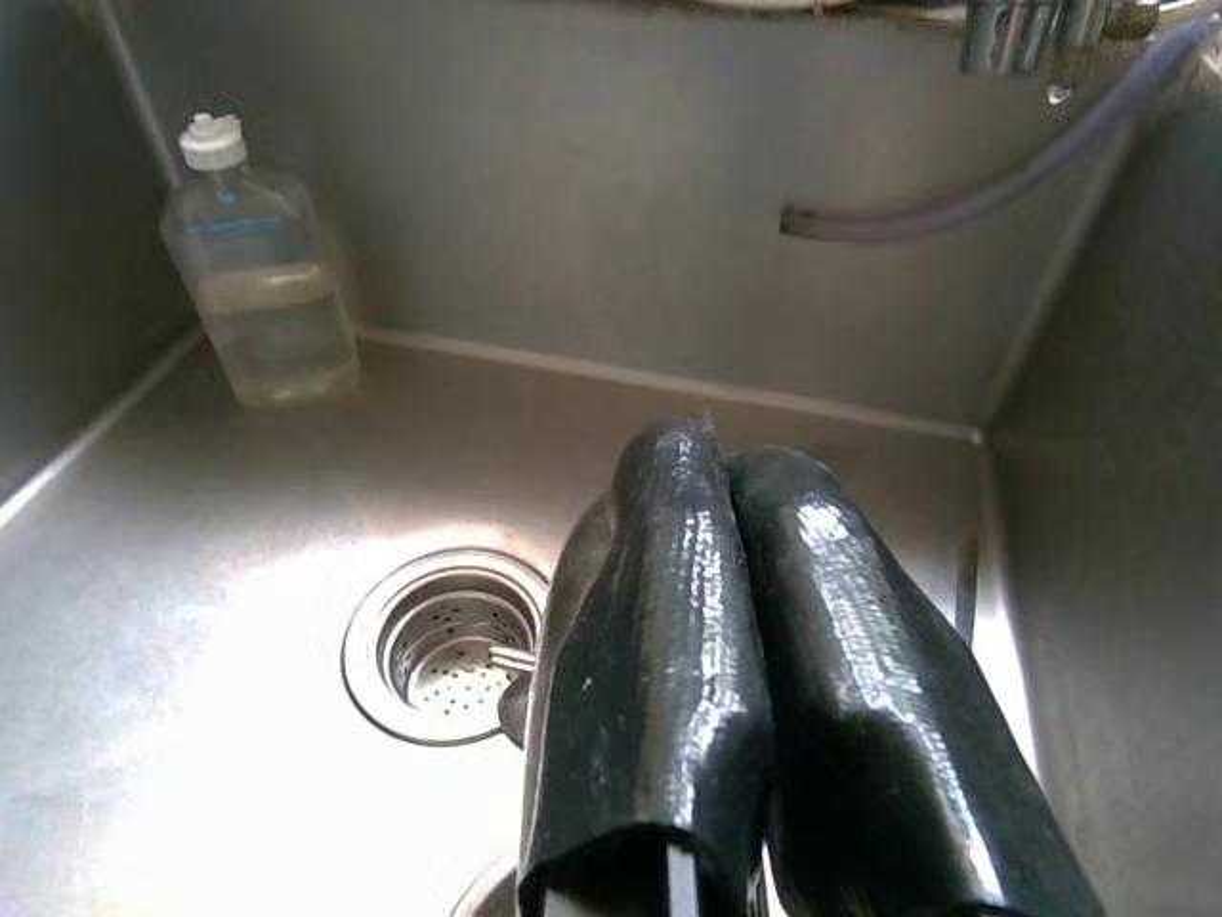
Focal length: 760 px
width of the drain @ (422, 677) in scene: 0.078 meters.
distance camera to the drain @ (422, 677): 0.368 meters.
